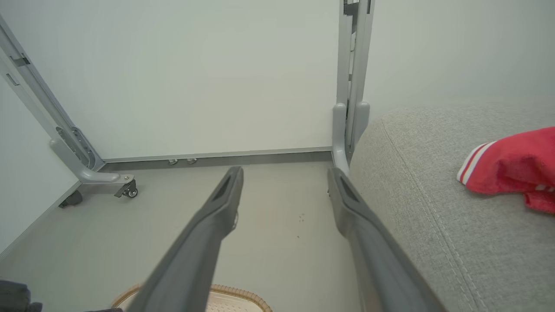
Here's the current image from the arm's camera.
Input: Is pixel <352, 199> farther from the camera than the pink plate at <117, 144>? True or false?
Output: I can't answer that: there isn't a pink plate in the photo.
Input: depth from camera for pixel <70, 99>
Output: approximately 70.0 centimetres
